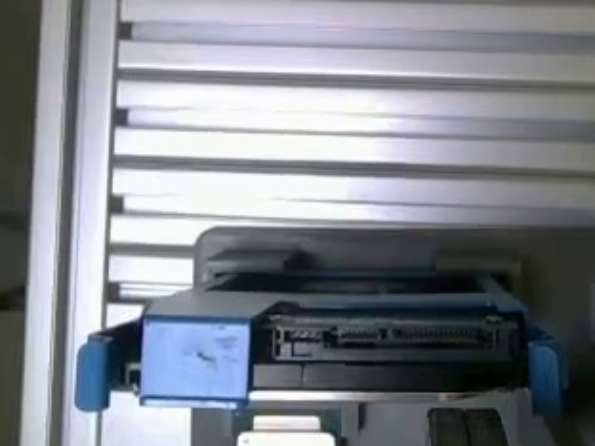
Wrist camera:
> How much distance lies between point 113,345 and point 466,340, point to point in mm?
About 85 mm.
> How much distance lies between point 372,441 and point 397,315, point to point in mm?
About 161 mm.
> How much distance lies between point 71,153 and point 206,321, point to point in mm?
About 204 mm.
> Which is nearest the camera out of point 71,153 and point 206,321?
Point 206,321 sits closer.
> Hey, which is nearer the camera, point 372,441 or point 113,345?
Point 113,345 is the nearer one.
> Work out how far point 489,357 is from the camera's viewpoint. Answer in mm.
183 mm or so.
